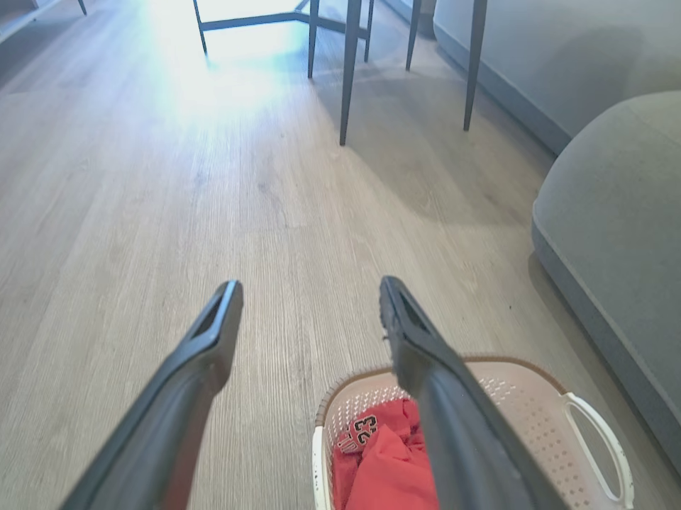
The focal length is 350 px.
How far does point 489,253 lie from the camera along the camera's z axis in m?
0.757

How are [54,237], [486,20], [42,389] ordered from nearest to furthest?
[42,389] < [54,237] < [486,20]

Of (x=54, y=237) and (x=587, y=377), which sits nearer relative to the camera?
(x=587, y=377)

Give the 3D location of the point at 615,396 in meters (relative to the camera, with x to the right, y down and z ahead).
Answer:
(0.437, 0.226, 0.566)

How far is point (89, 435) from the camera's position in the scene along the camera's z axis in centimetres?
50.3

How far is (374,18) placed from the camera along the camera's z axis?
1.800 metres

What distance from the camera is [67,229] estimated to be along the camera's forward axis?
2.581ft

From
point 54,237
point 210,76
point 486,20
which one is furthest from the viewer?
point 210,76

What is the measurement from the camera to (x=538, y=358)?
0.605 metres

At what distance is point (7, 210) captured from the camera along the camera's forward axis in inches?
32.51

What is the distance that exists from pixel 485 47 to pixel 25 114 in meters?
1.651

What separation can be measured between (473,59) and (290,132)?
564 mm

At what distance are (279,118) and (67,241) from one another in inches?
27.91

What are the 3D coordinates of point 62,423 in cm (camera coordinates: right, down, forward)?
(-43.5, 26.6, 51.3)

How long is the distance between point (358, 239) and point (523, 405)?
440mm

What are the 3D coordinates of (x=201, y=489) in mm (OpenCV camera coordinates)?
(-183, 310, 449)

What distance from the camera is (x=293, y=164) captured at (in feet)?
3.163

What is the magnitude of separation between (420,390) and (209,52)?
183.9 cm

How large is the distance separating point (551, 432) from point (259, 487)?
372mm

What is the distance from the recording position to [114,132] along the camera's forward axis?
1074 mm

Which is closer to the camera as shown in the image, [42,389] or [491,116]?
[42,389]

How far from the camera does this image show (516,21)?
39.32 inches

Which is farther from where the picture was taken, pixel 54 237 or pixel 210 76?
pixel 210 76
